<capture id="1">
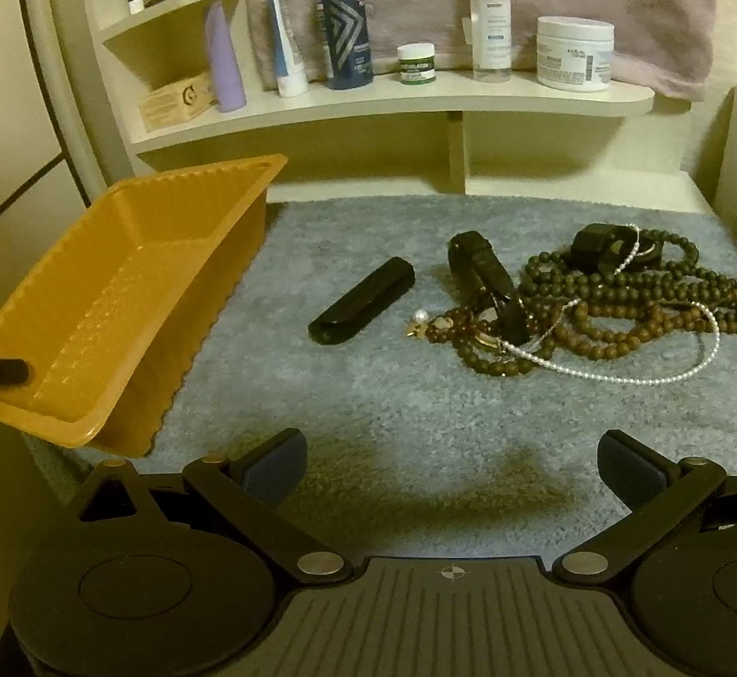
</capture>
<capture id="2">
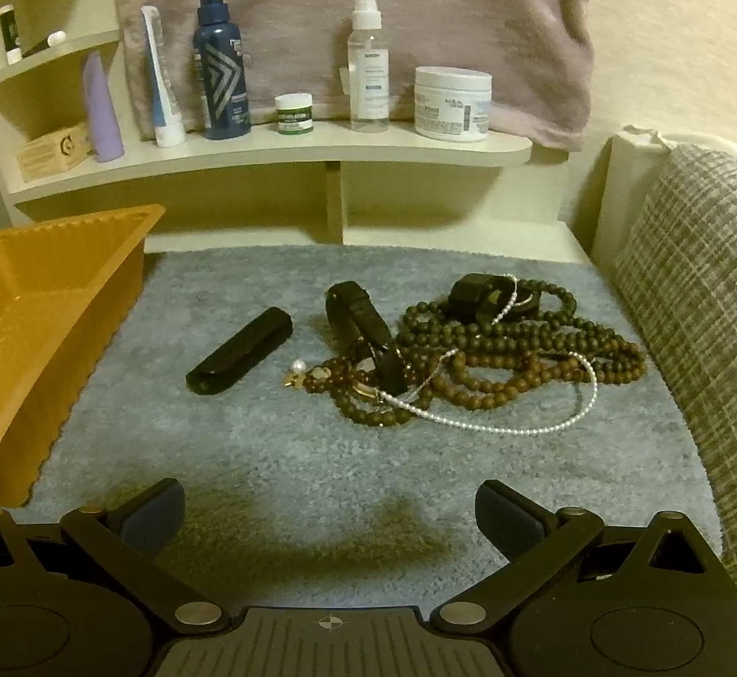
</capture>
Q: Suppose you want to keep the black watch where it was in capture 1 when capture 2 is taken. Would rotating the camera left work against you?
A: no
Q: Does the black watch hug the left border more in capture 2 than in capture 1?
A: yes
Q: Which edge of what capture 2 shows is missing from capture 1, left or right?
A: right
